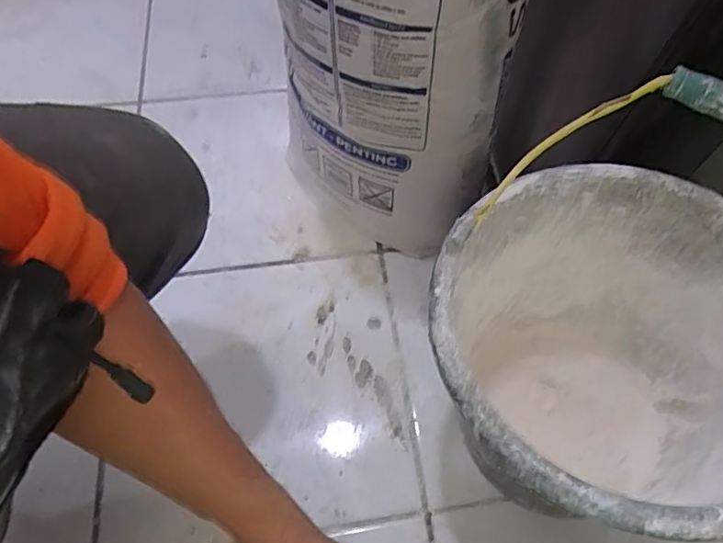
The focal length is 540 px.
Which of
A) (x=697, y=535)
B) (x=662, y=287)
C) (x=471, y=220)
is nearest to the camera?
(x=697, y=535)

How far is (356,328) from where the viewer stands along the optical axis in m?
0.603

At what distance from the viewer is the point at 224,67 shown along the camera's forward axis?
2.777 ft

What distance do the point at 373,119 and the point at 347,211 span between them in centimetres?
18.5

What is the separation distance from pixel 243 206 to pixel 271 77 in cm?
21.3

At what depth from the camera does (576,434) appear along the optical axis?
1.697 ft

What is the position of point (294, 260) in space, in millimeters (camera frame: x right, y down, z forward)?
(-78, -12, 651)

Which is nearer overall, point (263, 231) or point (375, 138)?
point (375, 138)

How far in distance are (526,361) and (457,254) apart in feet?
0.792

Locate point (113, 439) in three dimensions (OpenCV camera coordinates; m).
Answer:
(-0.147, 0.101, 0.330)

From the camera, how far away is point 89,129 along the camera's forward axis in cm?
35.7

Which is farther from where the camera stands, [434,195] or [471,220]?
[434,195]

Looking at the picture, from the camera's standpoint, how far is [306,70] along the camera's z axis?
50.8cm

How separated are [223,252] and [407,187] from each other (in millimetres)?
246

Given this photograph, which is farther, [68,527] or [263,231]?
[263,231]

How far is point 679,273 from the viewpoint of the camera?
0.447m

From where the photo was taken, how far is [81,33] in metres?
0.891

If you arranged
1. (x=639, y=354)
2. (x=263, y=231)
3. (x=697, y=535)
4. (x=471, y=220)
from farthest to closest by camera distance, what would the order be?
(x=263, y=231), (x=639, y=354), (x=471, y=220), (x=697, y=535)

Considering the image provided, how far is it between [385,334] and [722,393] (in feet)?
1.077

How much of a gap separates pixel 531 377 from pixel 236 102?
562 millimetres

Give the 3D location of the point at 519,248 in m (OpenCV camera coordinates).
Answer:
(0.139, -0.020, 0.465)

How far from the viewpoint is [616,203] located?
0.435 m

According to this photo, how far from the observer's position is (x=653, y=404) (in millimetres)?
510
